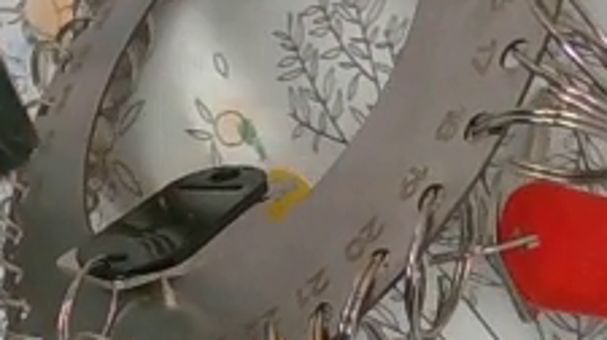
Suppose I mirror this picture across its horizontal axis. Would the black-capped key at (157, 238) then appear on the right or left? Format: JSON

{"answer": "left"}

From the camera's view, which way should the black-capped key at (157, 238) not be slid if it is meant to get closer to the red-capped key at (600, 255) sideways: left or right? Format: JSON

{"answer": "left"}

